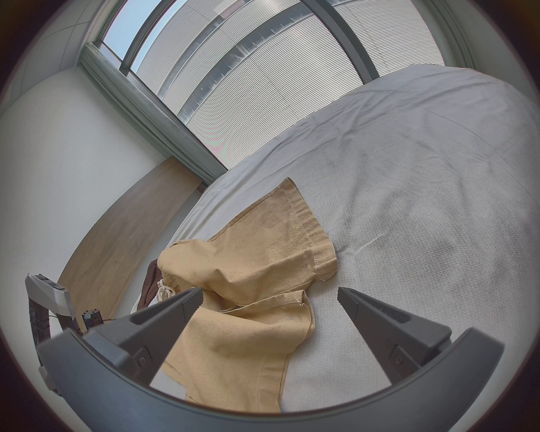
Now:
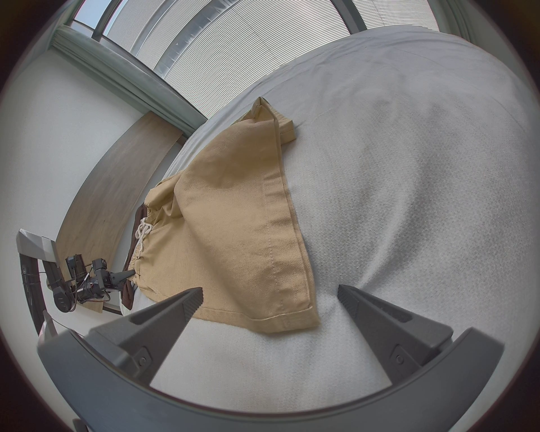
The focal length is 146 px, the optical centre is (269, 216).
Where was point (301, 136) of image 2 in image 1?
[345, 276]
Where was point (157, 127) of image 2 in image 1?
[178, 173]
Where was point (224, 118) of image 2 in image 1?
[244, 181]
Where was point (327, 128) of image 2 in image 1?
[378, 276]
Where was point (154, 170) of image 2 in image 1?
[172, 217]
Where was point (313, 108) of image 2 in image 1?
[356, 223]
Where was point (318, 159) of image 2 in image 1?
hidden
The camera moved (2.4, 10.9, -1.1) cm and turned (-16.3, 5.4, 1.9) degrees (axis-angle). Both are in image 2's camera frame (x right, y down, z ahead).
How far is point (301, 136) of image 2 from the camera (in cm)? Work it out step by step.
Same point in image 1: (345, 276)
Lens distortion: too large to triangulate
Depth ~ 15.2 cm
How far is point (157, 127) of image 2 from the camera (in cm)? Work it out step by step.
Same point in image 1: (178, 173)
Lens distortion: too large to triangulate
Depth ~ 93.2 cm
